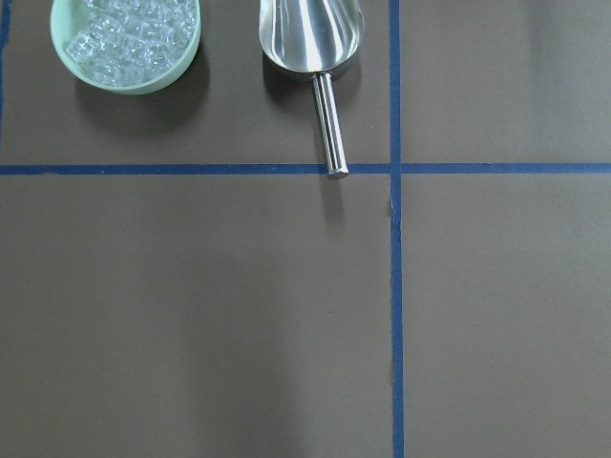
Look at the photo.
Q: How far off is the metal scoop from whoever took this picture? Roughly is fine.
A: Depth: 41 cm.
